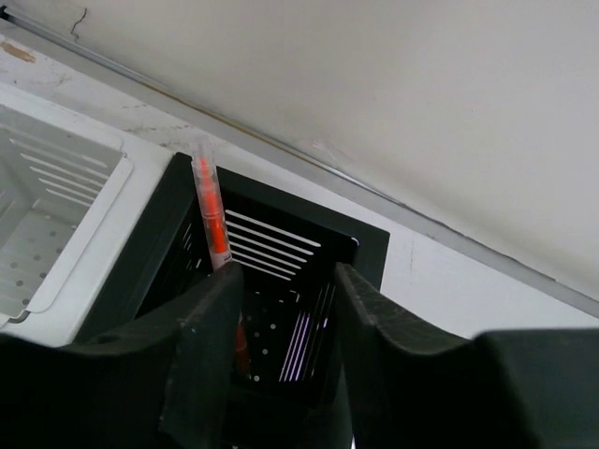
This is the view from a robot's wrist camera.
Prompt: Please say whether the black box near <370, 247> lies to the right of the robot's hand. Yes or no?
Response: Yes.

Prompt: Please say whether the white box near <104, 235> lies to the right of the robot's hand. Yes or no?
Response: No.

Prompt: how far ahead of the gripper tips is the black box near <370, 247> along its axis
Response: 0.018 m.

